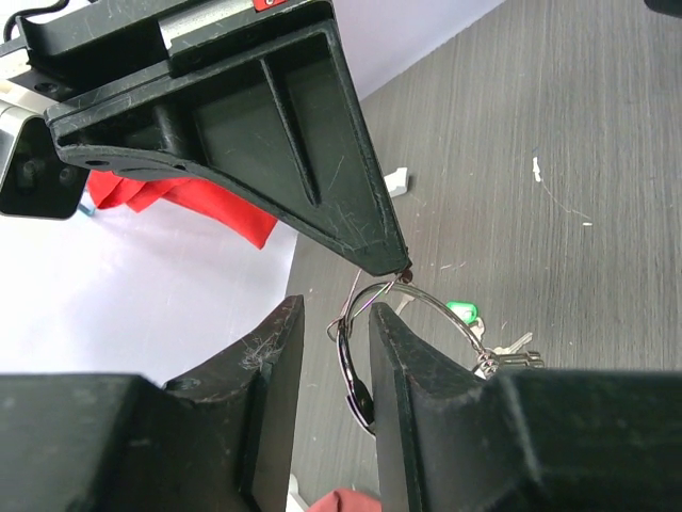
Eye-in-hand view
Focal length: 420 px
1. What distance is the surface at [216, 303] from the camera at? Roughly is fine. Spell it out.
Eight hundred thirteen millimetres.
2. From this vantage point, how far off is the surface at [171, 26]? Roughly is fine. Spell it out.
One hundred eighteen millimetres.
3. From this vantage point, how far off is the surface at [528, 107]? Roughly is fine. Spell it out.
Four hundred eighty-two millimetres.
4. Find the depth of the surface at [114, 241]. Roughly is fine. Spell it out.
Seven hundred twenty-nine millimetres.
5. I want to know how far the surface at [204, 25] is from the camera. Roughly is fine. Spell it out.
One hundred sixteen millimetres.
6. For this image, determine the depth of the surface at [433, 492]. Roughly is fine. Spell it out.
Fifty-eight millimetres.
7. distance camera the surface at [321, 478]
Roughly is fine. Spell it out.
Five hundred ninety-five millimetres.
